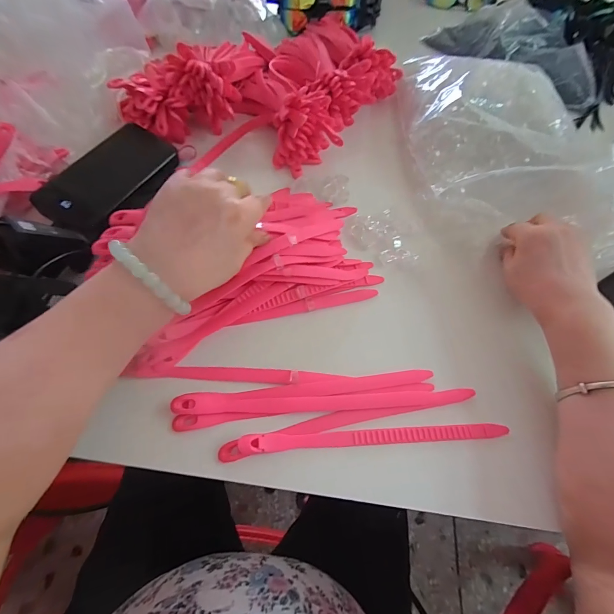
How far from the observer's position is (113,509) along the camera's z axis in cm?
41.7

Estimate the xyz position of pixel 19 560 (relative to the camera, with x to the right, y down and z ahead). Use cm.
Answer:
(-47.9, 42.2, 54.3)

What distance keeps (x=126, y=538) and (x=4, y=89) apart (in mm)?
572

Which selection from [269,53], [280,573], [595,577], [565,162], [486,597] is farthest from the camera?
[486,597]

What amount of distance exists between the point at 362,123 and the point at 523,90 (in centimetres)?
23.4

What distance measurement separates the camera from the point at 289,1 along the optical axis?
2.005 feet

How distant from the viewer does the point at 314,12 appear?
0.62m

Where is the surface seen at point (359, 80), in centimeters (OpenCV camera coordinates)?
(7.4, -32.2, 46.3)

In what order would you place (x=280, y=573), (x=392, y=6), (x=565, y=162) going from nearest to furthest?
(x=280, y=573) → (x=565, y=162) → (x=392, y=6)

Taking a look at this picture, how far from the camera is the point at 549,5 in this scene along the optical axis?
0.64m

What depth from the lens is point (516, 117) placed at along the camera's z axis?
448 mm

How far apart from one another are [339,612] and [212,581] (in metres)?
0.11

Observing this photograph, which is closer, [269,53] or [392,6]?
[269,53]

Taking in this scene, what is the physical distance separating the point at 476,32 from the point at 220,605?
0.91 metres

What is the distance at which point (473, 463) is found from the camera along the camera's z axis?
0.27m

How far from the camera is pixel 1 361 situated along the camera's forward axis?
0.585 ft

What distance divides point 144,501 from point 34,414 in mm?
341

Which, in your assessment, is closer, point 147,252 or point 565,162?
point 147,252

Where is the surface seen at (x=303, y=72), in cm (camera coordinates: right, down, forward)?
(-0.5, -35.7, 49.6)

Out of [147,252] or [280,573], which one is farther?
[280,573]

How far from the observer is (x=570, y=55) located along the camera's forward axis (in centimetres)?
57.3

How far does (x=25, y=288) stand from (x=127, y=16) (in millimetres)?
395

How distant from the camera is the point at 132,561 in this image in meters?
0.41
